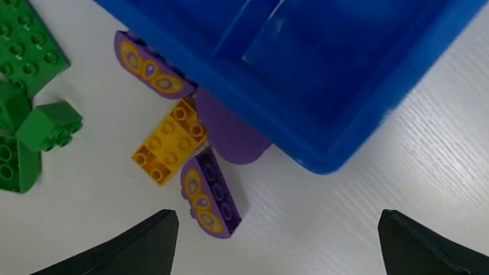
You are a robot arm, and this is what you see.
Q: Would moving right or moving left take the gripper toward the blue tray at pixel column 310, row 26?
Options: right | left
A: right
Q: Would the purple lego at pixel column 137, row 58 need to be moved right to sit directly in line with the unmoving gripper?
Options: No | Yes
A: Yes
